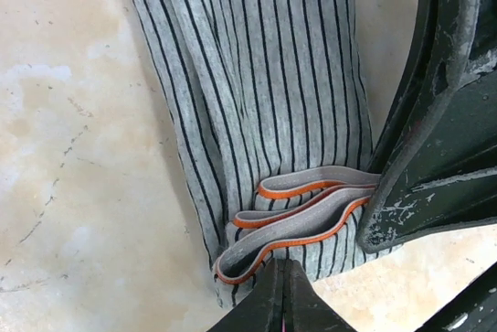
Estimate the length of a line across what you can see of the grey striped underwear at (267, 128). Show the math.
Real size ≈ 8.6 cm
Opposite edges: (179, 154), (365, 101)
Apparent size = √((365 − 179)² + (154 − 101)²) = 193 px
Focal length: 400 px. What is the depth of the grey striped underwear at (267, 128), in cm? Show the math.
Distance from the camera = focal length × real size ÷ apparent size = 400 × 8.6 ÷ 193 = 17.8 cm
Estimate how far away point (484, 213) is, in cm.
14.5
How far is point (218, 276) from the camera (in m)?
0.155
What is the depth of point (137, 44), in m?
0.151
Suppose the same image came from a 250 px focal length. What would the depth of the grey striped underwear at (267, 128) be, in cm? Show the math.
Distance from the camera = focal length × real size ÷ apparent size = 250 × 8.6 ÷ 193 = 11.1 cm
